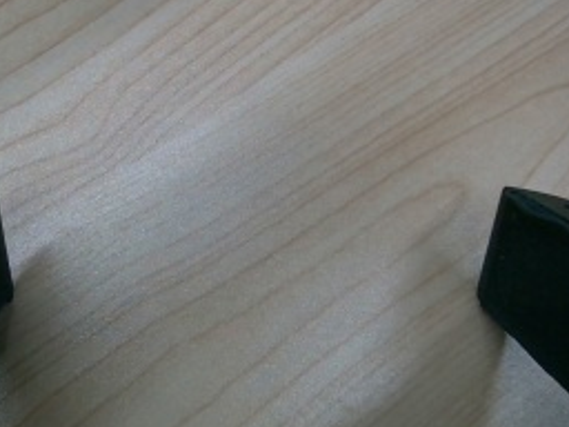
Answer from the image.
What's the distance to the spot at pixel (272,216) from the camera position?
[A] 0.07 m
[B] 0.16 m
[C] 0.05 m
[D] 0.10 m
D
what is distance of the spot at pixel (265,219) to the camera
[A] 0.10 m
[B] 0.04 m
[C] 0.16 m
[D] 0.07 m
A
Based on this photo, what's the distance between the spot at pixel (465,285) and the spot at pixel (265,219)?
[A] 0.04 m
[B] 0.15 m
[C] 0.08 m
A
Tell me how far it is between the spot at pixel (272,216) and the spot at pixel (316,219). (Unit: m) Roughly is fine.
0.01 m
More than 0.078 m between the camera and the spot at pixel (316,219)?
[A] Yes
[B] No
A
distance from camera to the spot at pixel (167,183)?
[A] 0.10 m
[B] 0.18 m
A
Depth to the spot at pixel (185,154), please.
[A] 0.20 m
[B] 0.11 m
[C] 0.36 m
B
